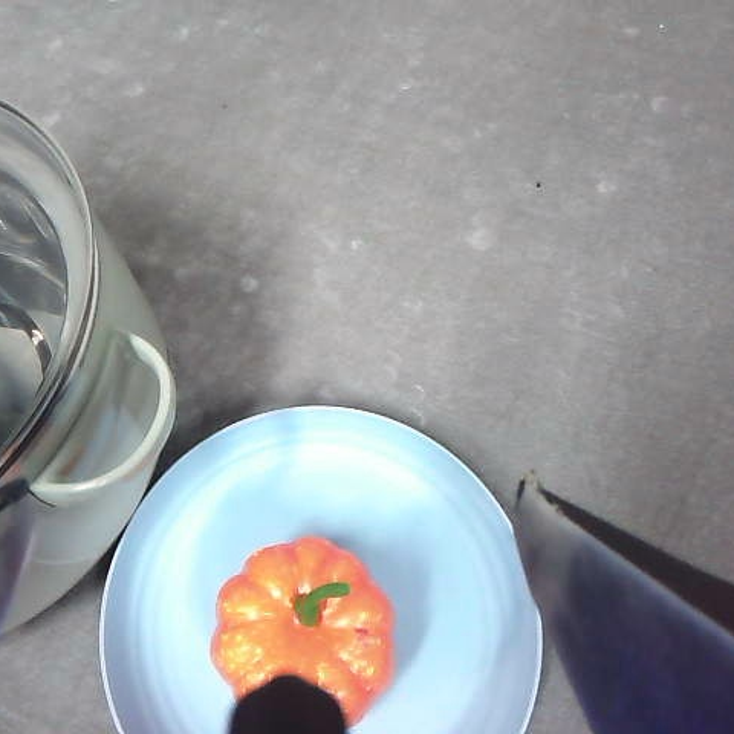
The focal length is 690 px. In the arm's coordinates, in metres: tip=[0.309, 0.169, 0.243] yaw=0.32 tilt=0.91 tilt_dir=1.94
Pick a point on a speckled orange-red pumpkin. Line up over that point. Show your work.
Speckled orange-red pumpkin: at (303, 612)
Spot straight below the gripper: (298, 642)
Offset right in the image ~ 0.002 m
Offset up in the image ~ 0.010 m
Image right, in the arm's axes = (cos(yaw), sin(yaw)) = (cos(0.32), sin(0.32)) = (0.949, 0.315)
Image up, in the arm's axes = (-sin(yaw), cos(yaw)) = (-0.315, 0.949)
Move = offset right * image right + offset up * image up = 0.002 * (0.949, 0.315) + 0.010 * (-0.315, 0.949) = (-0.001, 0.010) m
Goal = tip + move = (0.309, 0.169) + (-0.001, 0.010) = (0.308, 0.179) m
Distance to move = sqrt((-0.001)**2 + 0.010**2) = 0.010 m
Lined up to begin with (within 0.02 m)? 0.010 < 0.02, so yes
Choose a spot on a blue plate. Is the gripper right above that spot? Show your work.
Blue plate: at (354, 477)
Spot straight below the gripper: (298, 642)
Offset right in the image ~ 0.029 m
Offset up in the image ~ 0.087 m
Image right, in the arm's axes = (cos(yaw), sin(yaw)) = (cos(0.32), sin(0.32)) = (0.949, 0.315)
Image up, in the arm's axes = (-sin(yaw), cos(yaw)) = (-0.315, 0.949)
Move = offset right * image right + offset up * image up = 0.029 * (0.949, 0.315) + 0.087 * (-0.315, 0.949) = (0.000, 0.092) m
Goal = tip + move = (0.309, 0.169) + (0.000, 0.092) = (0.309, 0.261) m
Distance to move = sqrt(0.000**2 + 0.092**2) = 0.092 m
Lined up (within 0.02 m)? 0.092 >= 0.02, so no
